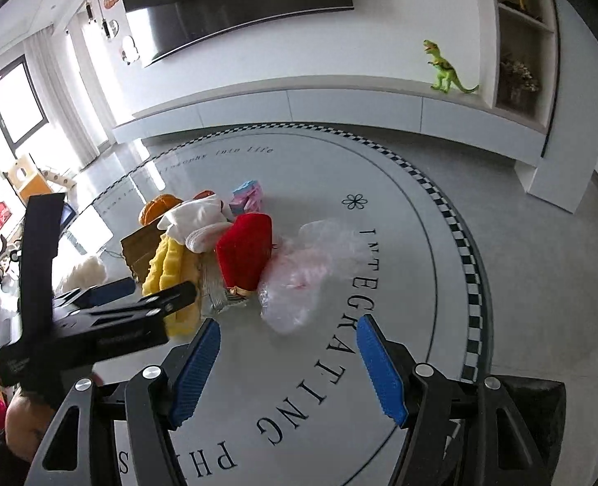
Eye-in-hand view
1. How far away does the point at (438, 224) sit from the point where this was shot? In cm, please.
About 25.9 centimeters.
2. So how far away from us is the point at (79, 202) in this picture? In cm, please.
About 166.1 centimeters.
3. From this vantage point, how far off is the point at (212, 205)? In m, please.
About 0.245 meters.
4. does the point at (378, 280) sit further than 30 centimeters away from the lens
Nope.
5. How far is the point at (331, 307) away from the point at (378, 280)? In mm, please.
About 51 millimeters.
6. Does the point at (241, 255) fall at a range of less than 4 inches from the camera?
Nope.
